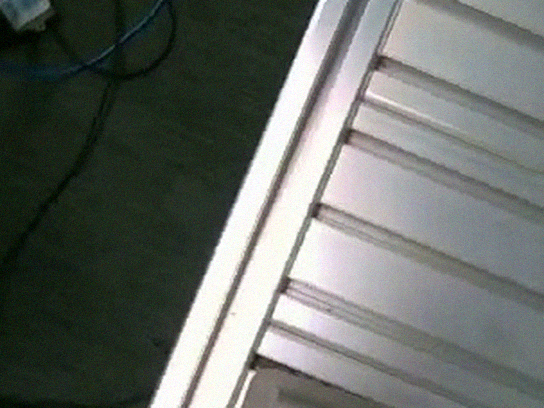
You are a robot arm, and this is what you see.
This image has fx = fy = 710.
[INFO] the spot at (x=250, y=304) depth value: 34.5 centimeters
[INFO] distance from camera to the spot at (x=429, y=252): 34.5 centimeters
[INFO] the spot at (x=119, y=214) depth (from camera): 121.5 centimeters
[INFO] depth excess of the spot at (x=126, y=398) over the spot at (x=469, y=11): 80.0 centimeters
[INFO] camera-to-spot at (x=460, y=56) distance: 36.0 centimeters
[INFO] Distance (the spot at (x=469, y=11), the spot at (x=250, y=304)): 18.2 centimeters
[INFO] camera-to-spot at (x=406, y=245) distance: 34.6 centimeters
